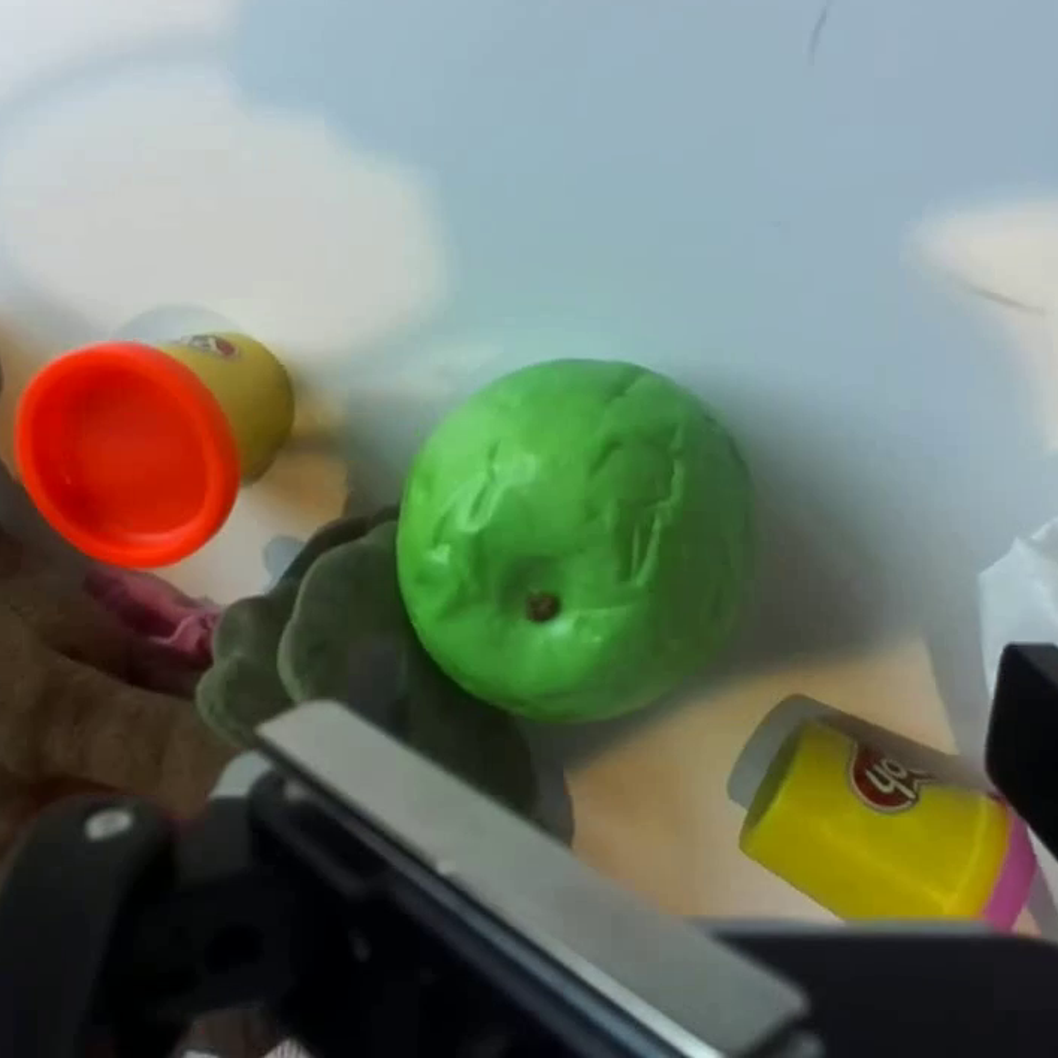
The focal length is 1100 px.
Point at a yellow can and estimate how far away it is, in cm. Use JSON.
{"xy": [865, 834], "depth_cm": 25.5}
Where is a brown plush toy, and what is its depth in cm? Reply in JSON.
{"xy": [29, 715], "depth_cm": 26.4}
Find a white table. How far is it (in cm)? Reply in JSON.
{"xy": [851, 87], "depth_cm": 23.4}
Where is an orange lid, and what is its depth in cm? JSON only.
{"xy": [129, 453], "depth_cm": 24.9}
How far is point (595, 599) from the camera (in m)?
0.21
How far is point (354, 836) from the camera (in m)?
0.10
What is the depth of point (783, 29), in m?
0.23
